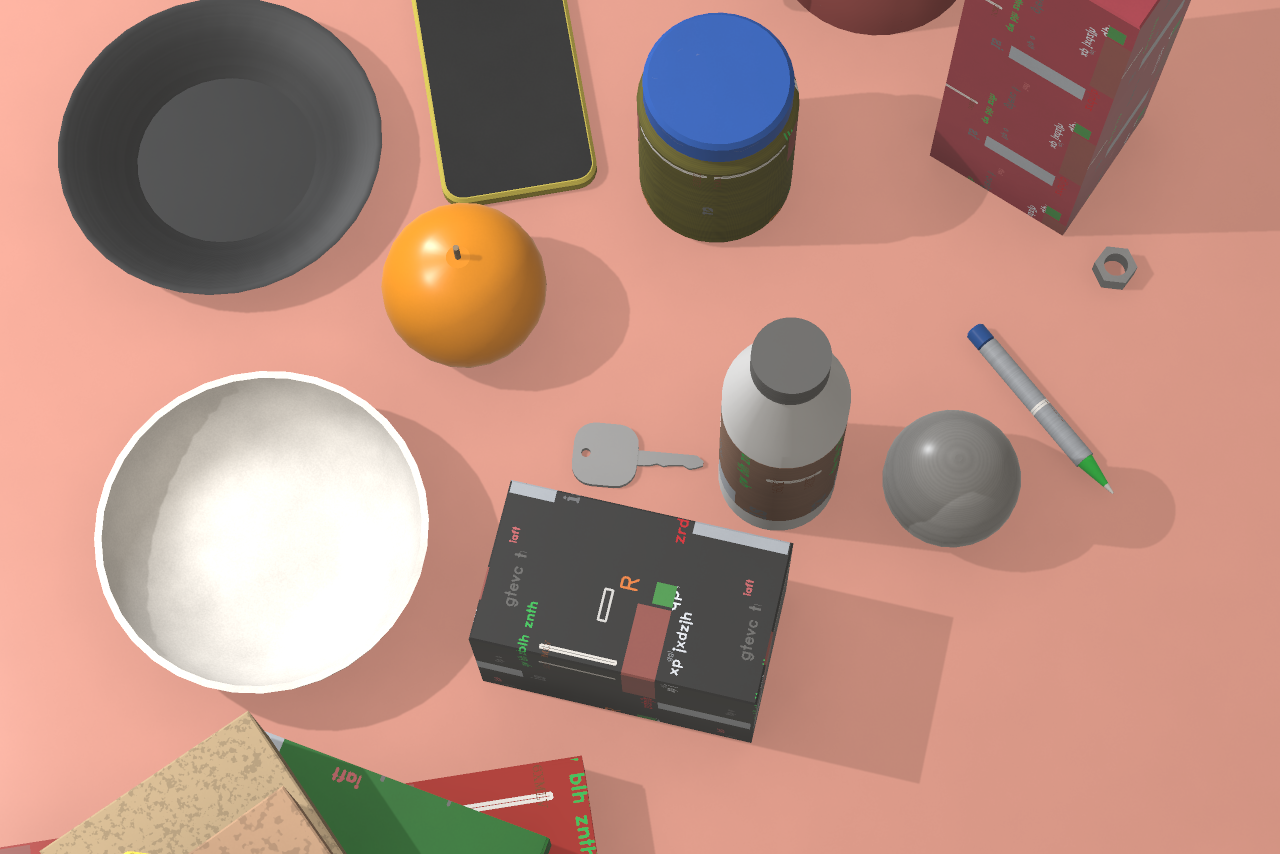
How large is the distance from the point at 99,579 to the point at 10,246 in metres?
0.159

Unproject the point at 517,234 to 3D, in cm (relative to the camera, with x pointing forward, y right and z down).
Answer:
(104.7, -5.1, -8.0)

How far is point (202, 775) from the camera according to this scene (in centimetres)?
92.9

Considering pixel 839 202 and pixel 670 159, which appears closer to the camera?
pixel 670 159

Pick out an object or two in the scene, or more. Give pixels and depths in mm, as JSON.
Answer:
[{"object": "key", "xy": [617, 456], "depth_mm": 1068}, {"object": "pen", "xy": [1036, 403], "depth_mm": 1067}]

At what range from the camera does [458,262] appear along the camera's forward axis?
1.032 meters

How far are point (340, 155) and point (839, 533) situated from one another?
275 millimetres

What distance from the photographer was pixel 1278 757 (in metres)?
1.027

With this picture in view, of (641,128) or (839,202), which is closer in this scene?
(641,128)

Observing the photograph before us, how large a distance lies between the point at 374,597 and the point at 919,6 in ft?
1.162

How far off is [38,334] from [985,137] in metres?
0.417

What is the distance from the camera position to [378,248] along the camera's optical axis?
110.3cm

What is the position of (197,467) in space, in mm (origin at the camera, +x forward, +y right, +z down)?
(1062, -187, 17)

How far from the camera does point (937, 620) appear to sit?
104.7 cm

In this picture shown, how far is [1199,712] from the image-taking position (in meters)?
1.033

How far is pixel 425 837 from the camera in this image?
97.3cm

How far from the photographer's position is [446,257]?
3.387 feet
